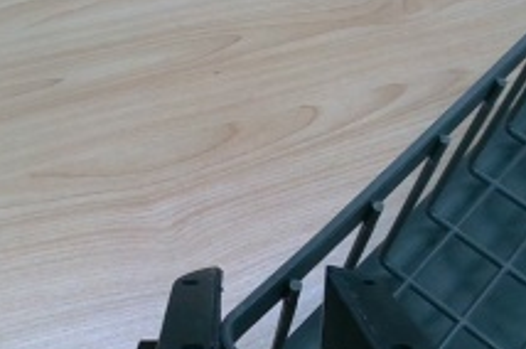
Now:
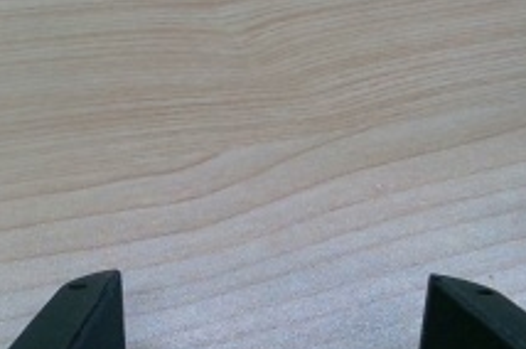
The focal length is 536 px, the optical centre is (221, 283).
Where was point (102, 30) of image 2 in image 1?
[71, 233]
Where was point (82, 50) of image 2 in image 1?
[59, 253]
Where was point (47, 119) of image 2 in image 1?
[42, 316]
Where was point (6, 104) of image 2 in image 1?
[11, 306]
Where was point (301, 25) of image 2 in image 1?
[213, 217]
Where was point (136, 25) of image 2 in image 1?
[95, 227]
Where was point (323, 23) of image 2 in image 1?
[228, 213]
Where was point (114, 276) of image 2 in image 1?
on the gripper
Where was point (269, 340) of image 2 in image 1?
out of view
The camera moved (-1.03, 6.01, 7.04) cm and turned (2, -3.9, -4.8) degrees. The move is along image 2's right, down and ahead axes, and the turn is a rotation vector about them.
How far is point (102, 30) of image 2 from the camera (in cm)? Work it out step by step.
In image 1: (71, 233)
Lens distortion: small
Corrected for the turn = (71, 233) rotated by (-2, 3.9, 4.8) degrees = (114, 242)
Parallax in y = 242 − 30 = 212 px
Pixels from centre = 242 − 283 = -41 px
Depth = (focal length × move down − pixels from centre × move ahead) ÷ parallax = (536 × 6.01 − (-41) × 7.04) ÷ 212 = (3221.36 − (-288.64)) ÷ 212 = 3510 ÷ 212 = 16.6 cm
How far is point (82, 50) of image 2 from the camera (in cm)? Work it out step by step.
In image 1: (59, 253)
Lens distortion: small
Corrected for the turn = (59, 253) rotated by (-2, 3.9, 4.8) degrees = (100, 260)
Parallax in y = 260 − 50 = 210 px
Pixels from centre = 260 − 283 = -23 px
Depth = (focal length × move down − pixels from centre × move ahead) ÷ parallax = (536 × 6.01 − (-23) × 7.04) ÷ 210 = (3221.36 − (-161.92)) ÷ 210 = 3383.28 ÷ 210 = 16.1 cm
